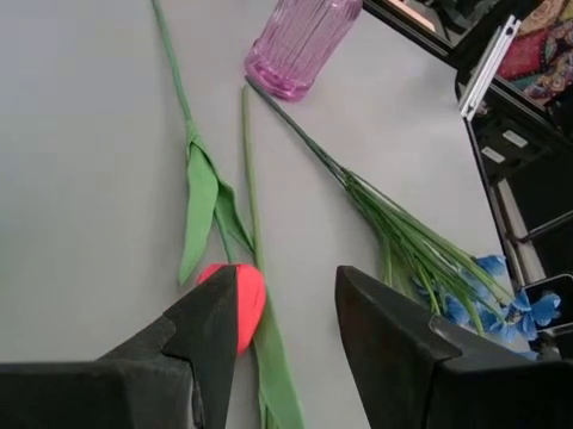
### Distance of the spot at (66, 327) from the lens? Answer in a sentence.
The distance from the camera to the spot at (66, 327) comes out to 0.164 m.

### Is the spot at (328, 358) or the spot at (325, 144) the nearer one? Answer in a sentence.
Of the spot at (328, 358) and the spot at (325, 144), the lower depth value goes to the spot at (328, 358).

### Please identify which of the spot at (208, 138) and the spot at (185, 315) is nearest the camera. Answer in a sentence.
Checking the spot at (208, 138) against the spot at (185, 315), the one with less depth is the spot at (185, 315).

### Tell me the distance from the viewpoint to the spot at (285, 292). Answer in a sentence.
The spot at (285, 292) sits 0.239 m from the camera.

